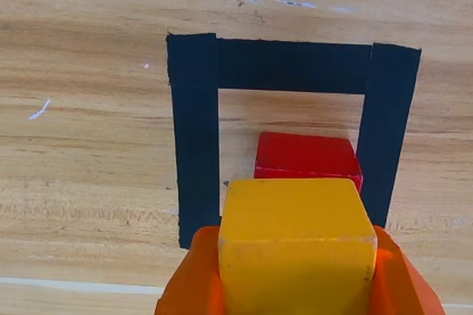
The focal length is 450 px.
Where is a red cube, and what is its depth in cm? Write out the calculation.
Pixel: (287, 156)
Edges: (257, 153), (358, 165)
Span in the image = sqrt((358 - 257)^2 + (165 - 153)^2) = 102 px
Actual span ≈ 3.9 cm
Distance = focal length * actual span / span in the image = 450 * 3.9 / 102 = 17.2 cm
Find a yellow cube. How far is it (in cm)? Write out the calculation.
Pixel: (297, 245)
Edges: (220, 266), (373, 266)
Span in the image = 373 - 220 = 153 px
Actual span ≈ 4.1 cm
Distance = focal length * actual span / span in the image = 450 * 4.1 / 153 = 12.1 cm
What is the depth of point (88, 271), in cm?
23.9
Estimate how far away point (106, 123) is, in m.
0.198
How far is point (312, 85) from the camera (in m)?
0.187
